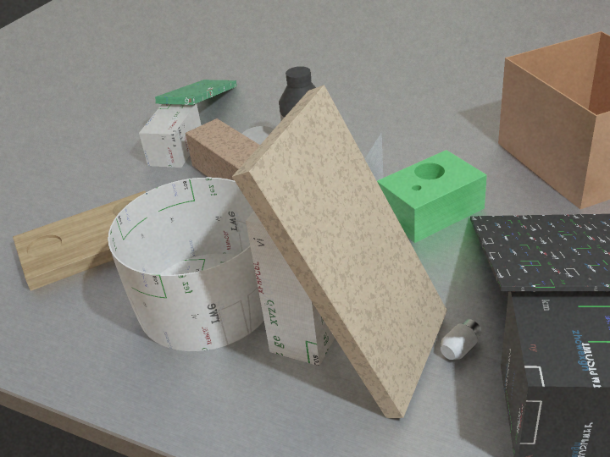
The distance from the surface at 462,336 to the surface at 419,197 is 18 cm.
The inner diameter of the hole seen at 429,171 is 3 cm.
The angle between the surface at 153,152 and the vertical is 0 deg.
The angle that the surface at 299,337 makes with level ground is 90 deg.
